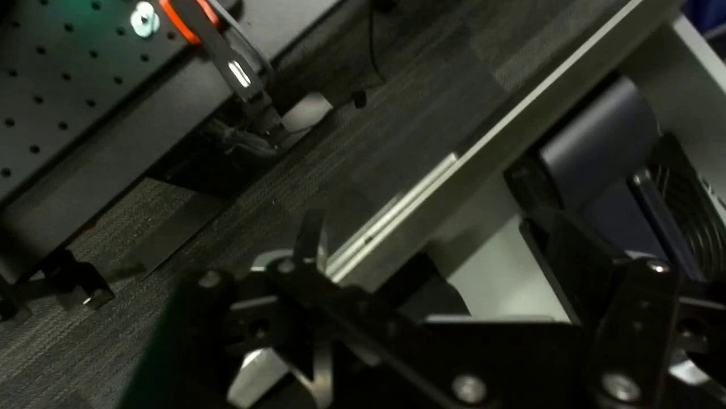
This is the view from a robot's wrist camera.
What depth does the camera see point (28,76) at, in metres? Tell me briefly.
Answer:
Looking through the camera, point (28,76) is about 0.29 metres away.
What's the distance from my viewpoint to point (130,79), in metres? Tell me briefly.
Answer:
The range from the camera to point (130,79) is 0.30 metres.
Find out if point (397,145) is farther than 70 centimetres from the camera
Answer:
Yes
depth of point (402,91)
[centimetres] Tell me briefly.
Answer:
Point (402,91) is at a depth of 114 centimetres.
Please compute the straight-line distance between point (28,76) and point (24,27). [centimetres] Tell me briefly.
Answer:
The distance of point (28,76) from point (24,27) is about 4 centimetres.
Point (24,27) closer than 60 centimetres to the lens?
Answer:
Yes
